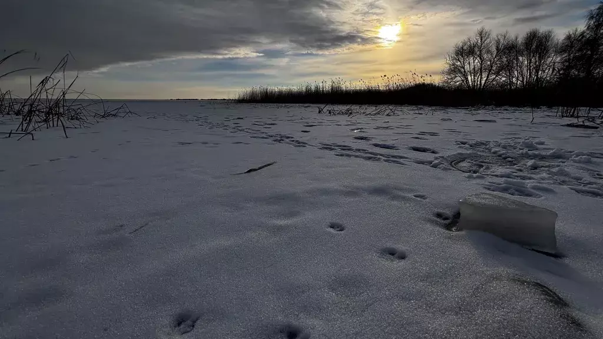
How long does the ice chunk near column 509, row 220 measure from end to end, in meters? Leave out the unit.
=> 0.34
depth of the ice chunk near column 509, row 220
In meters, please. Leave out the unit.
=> 1.21
